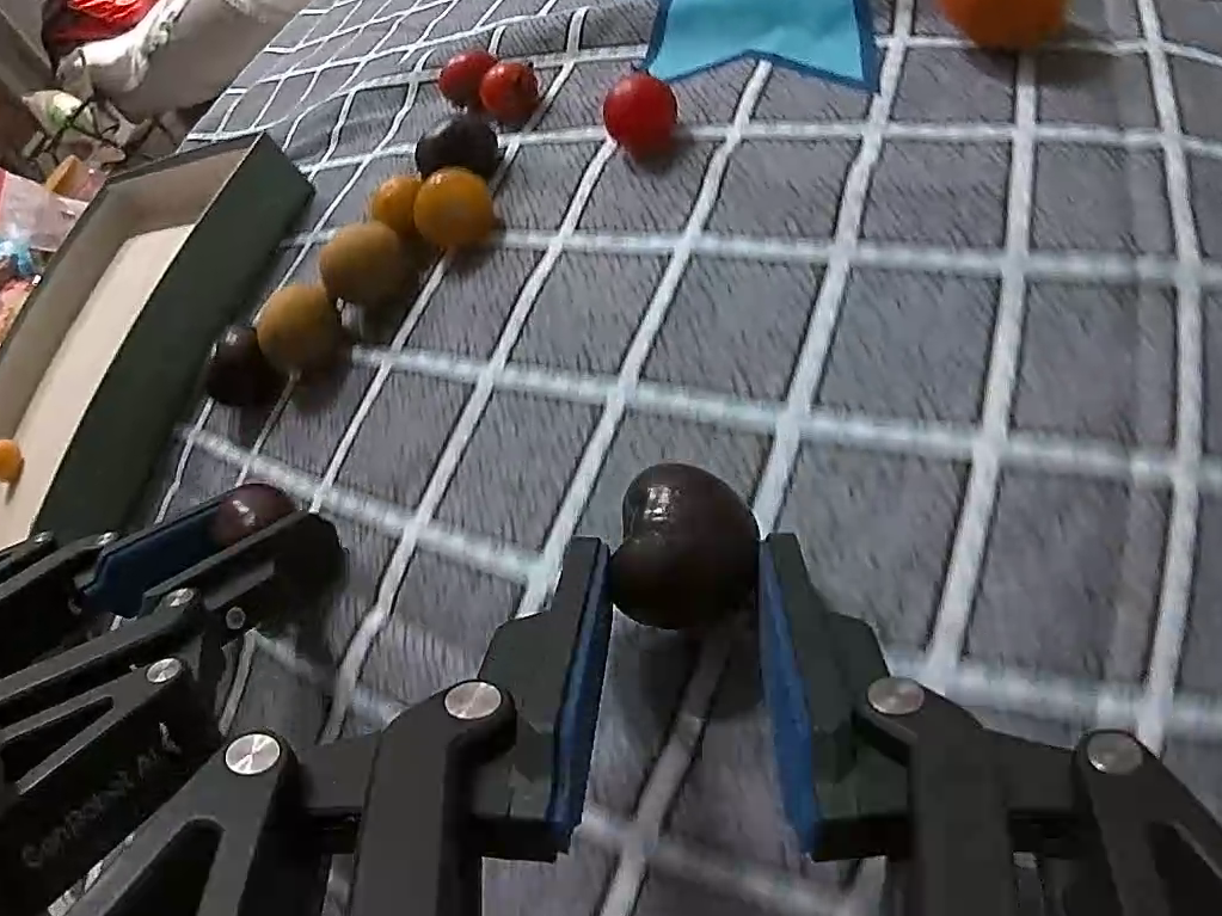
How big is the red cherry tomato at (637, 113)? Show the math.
Real size ≈ 2.0 cm
Edge pixels: (603, 113), (676, 113)
Size in pixels = 676 − 603 = 73 px
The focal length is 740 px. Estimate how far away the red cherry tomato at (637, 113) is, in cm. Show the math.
Depth = focal length × real size ÷ size in pixels = 740 × 2.0 ÷ 73 = 20.3 cm
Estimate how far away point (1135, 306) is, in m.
0.13
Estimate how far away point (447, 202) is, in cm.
19.9
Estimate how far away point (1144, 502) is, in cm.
10.9
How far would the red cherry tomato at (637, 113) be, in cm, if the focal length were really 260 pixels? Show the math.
Depth = focal length × real size ÷ size in pixels = 260 × 2.0 ÷ 73 = 7.1 cm
